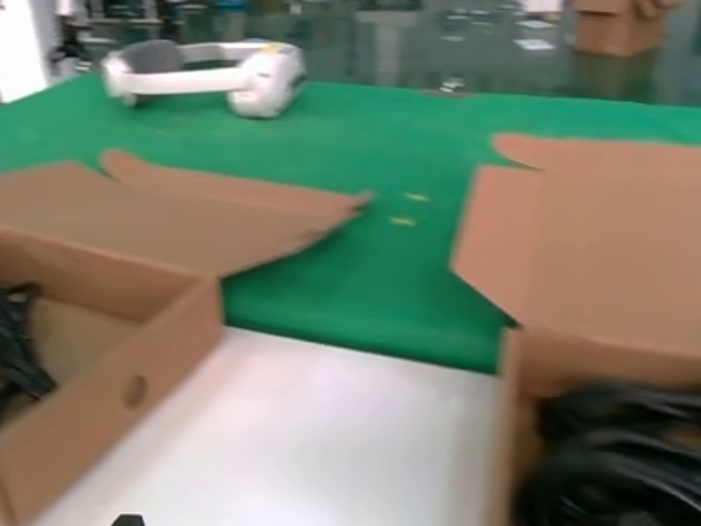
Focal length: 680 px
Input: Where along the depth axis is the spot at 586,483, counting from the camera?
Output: 29.3 cm
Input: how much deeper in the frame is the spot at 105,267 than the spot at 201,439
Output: 9.9 cm
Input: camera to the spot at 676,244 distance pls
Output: 42.5 cm
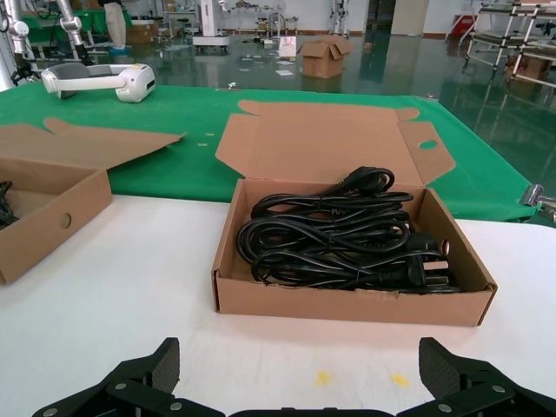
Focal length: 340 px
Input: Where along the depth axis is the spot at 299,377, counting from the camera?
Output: 26.7 cm
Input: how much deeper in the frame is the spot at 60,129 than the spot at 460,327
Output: 34.8 cm
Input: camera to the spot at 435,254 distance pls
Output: 31.8 cm
